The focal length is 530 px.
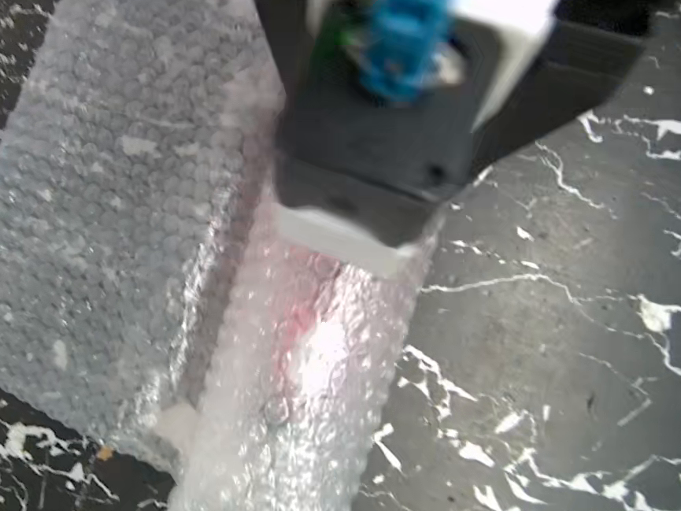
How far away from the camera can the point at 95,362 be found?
0.247 m

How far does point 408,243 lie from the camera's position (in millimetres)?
107

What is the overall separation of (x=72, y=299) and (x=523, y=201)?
0.229m

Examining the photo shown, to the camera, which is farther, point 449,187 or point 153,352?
point 153,352

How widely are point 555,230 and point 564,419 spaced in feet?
0.269

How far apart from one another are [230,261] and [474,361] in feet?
0.404

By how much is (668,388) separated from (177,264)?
0.749ft

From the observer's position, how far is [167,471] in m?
0.243

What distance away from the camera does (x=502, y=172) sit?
297 millimetres

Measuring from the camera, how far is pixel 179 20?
11.42 inches

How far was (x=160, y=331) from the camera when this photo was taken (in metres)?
0.255

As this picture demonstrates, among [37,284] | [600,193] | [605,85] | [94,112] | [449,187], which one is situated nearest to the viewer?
[449,187]

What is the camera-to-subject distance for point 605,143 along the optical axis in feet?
1.003

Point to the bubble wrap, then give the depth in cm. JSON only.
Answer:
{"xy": [93, 199], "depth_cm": 26.4}

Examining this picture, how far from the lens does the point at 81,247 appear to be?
0.257m

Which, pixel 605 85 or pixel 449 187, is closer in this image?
pixel 449 187

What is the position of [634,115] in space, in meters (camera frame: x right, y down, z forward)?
(0.130, -0.060, 0.310)

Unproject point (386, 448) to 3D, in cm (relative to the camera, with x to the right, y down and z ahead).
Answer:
(1.9, 8.5, 26.2)
